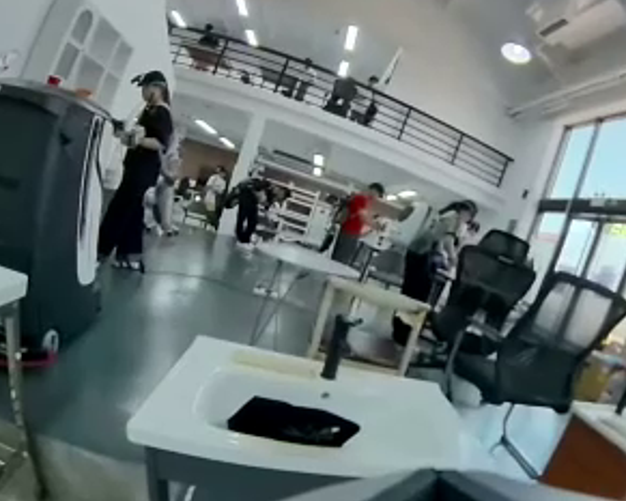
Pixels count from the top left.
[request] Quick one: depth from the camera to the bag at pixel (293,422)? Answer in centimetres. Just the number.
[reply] 55.9
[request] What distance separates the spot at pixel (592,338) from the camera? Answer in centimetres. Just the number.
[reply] 102.8
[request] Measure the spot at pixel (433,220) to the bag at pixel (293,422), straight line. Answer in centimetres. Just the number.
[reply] 227.2
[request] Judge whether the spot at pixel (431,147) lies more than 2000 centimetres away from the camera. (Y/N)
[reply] N.
